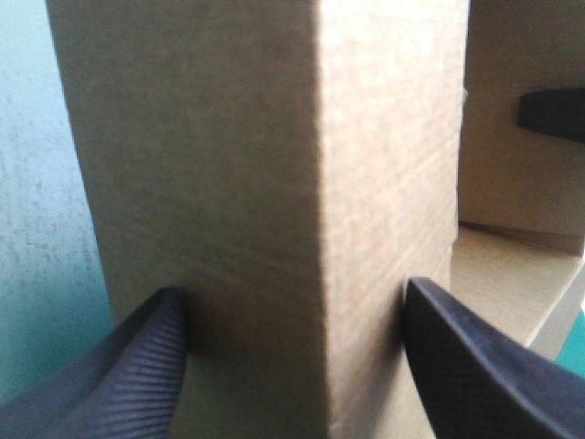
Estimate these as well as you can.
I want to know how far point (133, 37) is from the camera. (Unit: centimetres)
10.2 centimetres.
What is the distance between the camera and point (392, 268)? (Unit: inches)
4.4 inches.
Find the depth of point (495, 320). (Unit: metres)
0.218 metres.
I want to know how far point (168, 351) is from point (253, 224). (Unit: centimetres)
3.8 centimetres.
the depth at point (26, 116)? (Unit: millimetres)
346 millimetres.
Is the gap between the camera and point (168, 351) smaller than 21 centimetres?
Yep.
